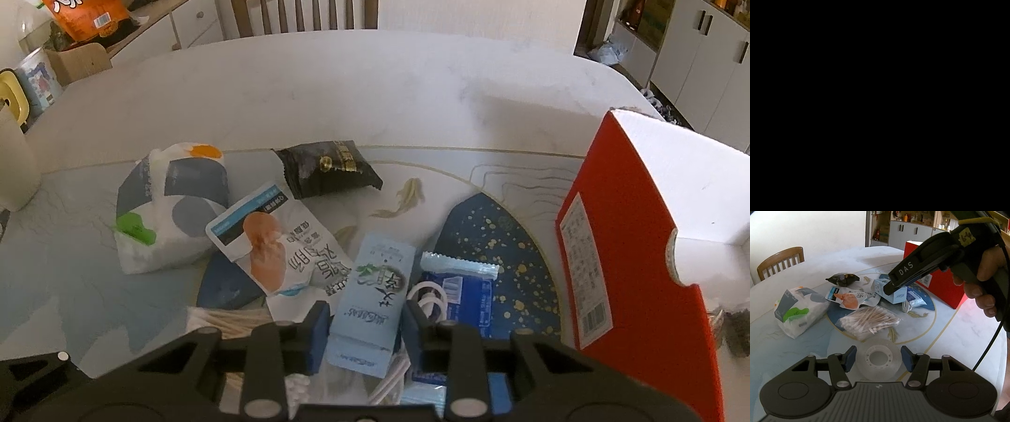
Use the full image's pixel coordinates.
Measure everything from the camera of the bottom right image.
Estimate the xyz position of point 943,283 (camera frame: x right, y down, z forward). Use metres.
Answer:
(0.156, -0.089, 0.258)

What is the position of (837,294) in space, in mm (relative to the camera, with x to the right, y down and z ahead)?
(-81, -50, 228)

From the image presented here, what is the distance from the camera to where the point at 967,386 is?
0.155ft

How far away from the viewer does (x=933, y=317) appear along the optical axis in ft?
0.76

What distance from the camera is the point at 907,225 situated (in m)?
1.75

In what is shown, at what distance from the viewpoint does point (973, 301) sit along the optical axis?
0.994 feet

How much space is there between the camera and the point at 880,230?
2312 mm

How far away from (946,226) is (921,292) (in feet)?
7.16

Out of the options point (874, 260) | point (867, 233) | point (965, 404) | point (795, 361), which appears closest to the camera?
point (965, 404)

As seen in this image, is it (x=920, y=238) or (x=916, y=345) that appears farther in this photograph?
(x=920, y=238)

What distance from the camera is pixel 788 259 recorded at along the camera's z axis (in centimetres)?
73.9

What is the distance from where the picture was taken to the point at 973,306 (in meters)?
0.28

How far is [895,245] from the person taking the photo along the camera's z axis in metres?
2.22

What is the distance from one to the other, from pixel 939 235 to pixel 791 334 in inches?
9.76

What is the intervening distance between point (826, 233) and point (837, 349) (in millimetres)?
1194

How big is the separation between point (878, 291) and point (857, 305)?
0.05 m

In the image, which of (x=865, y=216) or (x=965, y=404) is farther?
(x=865, y=216)
